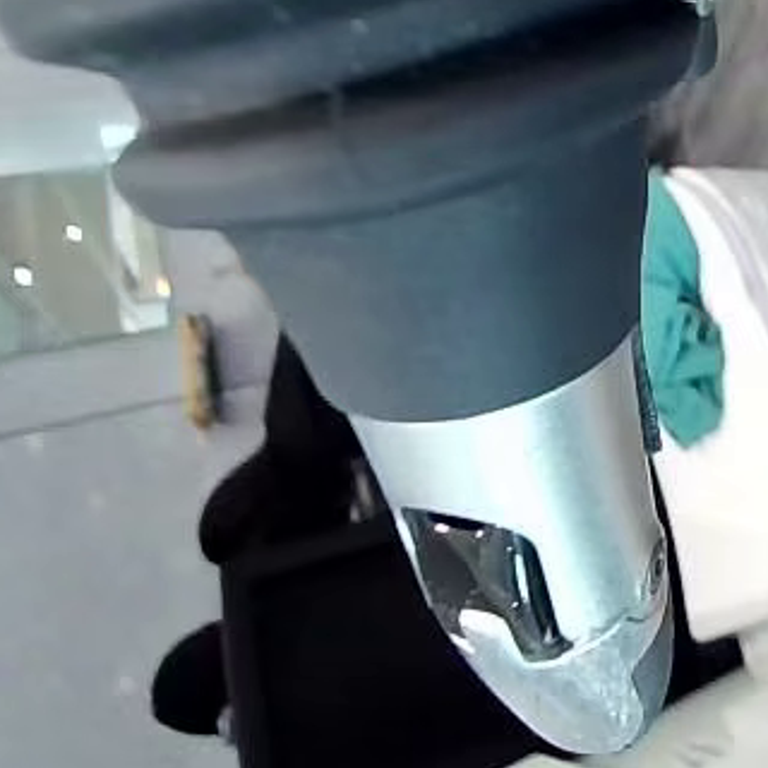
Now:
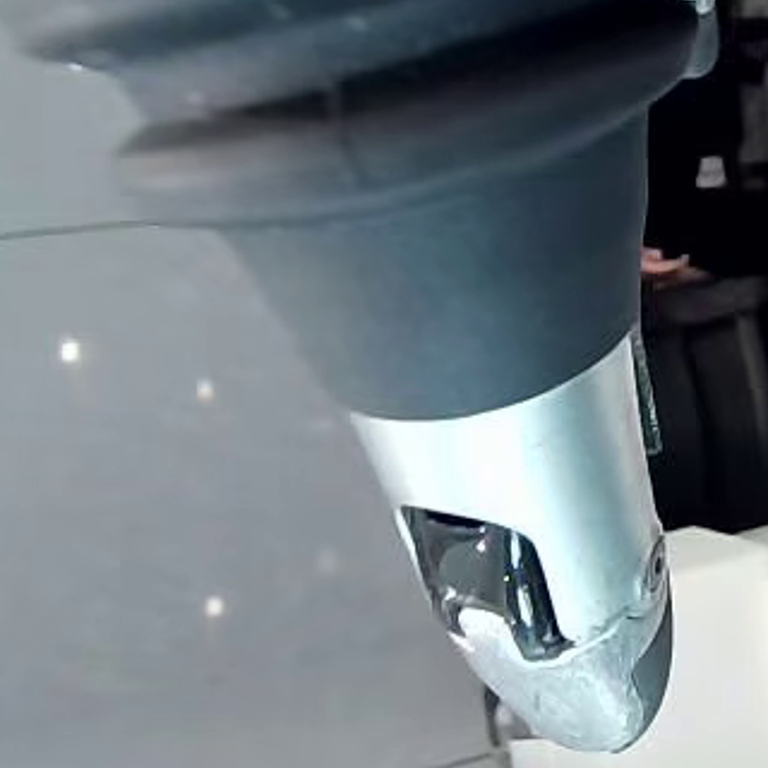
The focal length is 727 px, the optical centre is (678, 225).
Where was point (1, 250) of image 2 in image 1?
out of view
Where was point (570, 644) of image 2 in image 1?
on the gripper
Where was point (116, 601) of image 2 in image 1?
out of view
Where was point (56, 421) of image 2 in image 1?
out of view
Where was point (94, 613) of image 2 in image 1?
out of view
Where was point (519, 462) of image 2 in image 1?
on the gripper
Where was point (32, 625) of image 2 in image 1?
out of view
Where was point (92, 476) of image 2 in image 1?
out of view
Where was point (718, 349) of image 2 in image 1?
hidden
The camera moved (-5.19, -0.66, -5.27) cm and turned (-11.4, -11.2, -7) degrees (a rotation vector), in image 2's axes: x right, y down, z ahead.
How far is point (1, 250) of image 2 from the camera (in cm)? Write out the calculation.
In image 1: out of view, so can't triangulate
Estimated depth ≈ 113.4 cm
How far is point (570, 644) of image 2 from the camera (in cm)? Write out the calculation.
In image 1: it moves with the camera, so can't triangulate
Estimated depth ≈ 10.6 cm
